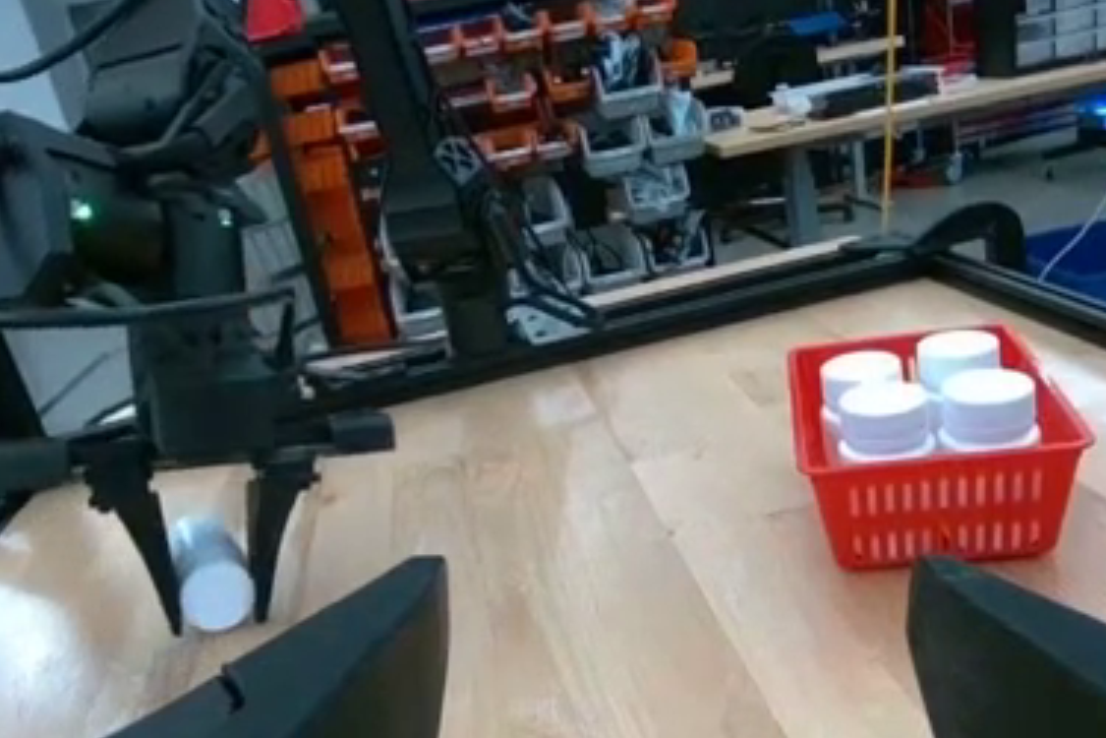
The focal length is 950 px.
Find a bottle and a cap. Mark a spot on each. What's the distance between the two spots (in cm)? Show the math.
Bottle: pixel (207, 556), depth ≈ 46.1 cm
Cap: pixel (962, 349), depth ≈ 43.3 cm
Offset across the image ≈ 36.9 cm
Depth offset = 46.1 - 43.3 = 2.8 cm
Distance = √(offset across the image² + depth offset²) = √(36.9² + 2.8²) = 37.0 cm
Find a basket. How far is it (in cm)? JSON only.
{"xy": [974, 509], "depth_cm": 39.1}
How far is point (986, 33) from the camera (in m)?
2.48
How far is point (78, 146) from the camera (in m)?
0.40
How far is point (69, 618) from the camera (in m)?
0.52
